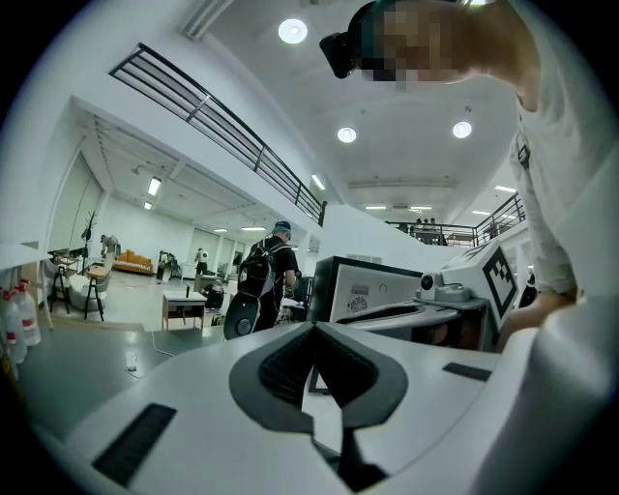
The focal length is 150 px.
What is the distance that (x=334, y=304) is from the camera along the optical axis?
1.383ft

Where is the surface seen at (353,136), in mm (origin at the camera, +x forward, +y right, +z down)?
(3313, 1111, -3067)

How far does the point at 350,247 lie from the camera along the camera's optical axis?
167.18 inches

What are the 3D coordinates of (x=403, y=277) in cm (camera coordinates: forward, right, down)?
(46.9, 32.5, 9.9)

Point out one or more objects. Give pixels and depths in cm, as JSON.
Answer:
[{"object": "black fridge", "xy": [371, 291], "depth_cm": 64.7}]

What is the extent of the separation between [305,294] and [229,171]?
2724 millimetres

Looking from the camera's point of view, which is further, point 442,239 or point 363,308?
point 442,239

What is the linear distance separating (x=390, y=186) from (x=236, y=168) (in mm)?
5195

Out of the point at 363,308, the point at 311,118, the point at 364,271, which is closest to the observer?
the point at 364,271

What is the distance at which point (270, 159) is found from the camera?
113.86 inches

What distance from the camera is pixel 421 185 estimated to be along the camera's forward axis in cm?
448.6

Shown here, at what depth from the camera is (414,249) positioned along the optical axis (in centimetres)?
369.4

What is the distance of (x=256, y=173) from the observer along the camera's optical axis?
2.489m

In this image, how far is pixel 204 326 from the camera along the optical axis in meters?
1.878

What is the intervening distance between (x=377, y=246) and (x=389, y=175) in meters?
2.798

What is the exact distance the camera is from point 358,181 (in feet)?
17.470

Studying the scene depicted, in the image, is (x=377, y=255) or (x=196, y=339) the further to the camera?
(x=377, y=255)

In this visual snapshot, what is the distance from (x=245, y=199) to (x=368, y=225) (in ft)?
11.458
